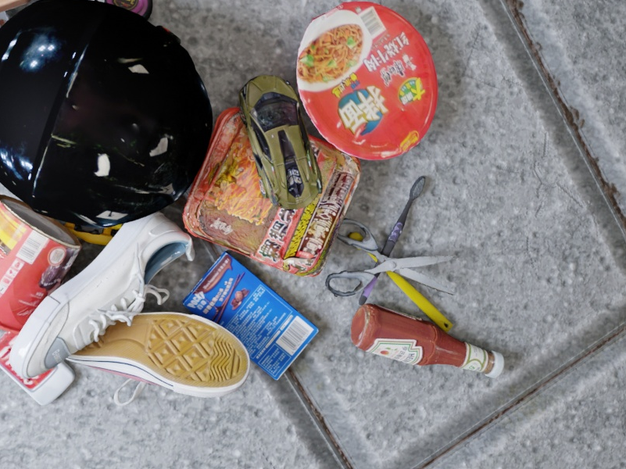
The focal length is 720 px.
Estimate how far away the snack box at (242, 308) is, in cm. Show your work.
Opposite edges: (202, 277), (298, 355)
Actual size ≈ 15.7 cm
Size in the image = sqrt((298 - 202)^2 + (355 - 277)^2) = 124 px
Distance = focal length * actual size / size in the image = 720 * 15.7 / 124 = 91.2 cm
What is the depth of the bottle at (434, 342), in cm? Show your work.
Opposite edges: (351, 322), (502, 370)
Actual size ≈ 20.5 cm
Size in the image = sqrt((502 - 351)^2 + (370 - 322)^2) = 158 px
Distance = focal length * actual size / size in the image = 720 * 20.5 / 158 = 93.4 cm
